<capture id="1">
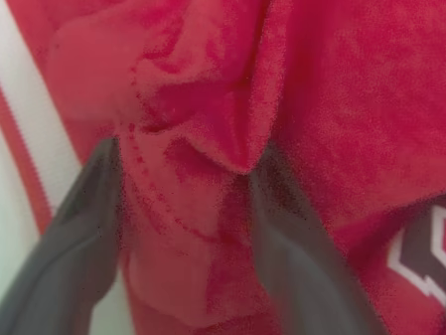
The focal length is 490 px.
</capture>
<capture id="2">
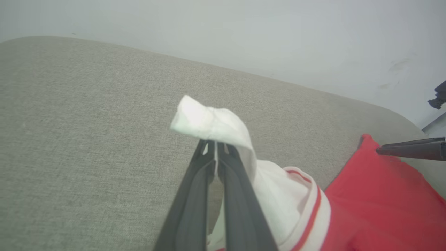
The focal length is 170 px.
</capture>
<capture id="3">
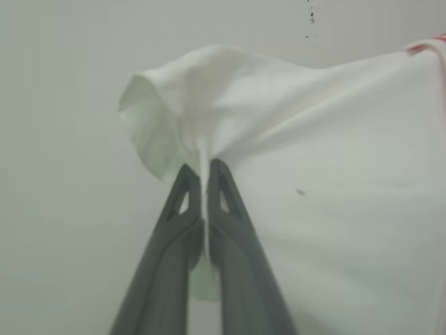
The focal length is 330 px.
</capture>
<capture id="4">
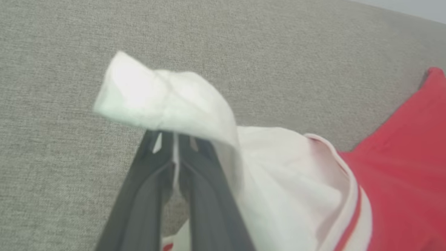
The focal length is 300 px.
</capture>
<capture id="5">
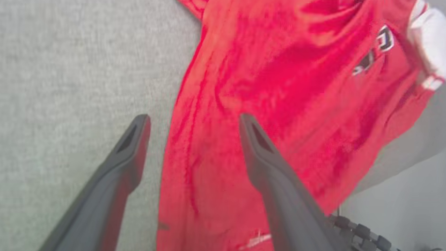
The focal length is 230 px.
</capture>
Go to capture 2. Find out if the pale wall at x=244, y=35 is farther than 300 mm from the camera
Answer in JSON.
{"estimate": true}

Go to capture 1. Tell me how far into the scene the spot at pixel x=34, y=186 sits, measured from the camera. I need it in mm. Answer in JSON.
{"estimate_mm": 107}

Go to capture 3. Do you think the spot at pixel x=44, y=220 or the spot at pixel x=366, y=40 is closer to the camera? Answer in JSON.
{"estimate": "spot at pixel x=366, y=40"}

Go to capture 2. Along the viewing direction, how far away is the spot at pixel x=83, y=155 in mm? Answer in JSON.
{"estimate_mm": 163}

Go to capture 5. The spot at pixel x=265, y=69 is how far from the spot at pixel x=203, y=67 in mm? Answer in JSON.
{"estimate_mm": 41}

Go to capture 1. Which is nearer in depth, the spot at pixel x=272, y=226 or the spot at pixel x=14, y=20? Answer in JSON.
{"estimate": "spot at pixel x=272, y=226"}

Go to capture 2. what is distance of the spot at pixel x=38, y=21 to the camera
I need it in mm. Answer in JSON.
{"estimate_mm": 453}

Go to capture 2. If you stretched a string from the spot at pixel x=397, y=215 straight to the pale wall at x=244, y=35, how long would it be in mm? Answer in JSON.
{"estimate_mm": 515}

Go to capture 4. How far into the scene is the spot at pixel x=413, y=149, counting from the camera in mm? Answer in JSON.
{"estimate_mm": 268}

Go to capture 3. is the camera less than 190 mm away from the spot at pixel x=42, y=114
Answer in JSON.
{"estimate": false}

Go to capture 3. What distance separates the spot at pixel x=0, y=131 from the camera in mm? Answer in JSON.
{"estimate_mm": 371}

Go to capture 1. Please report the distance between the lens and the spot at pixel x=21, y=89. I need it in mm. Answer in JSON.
{"estimate_mm": 108}

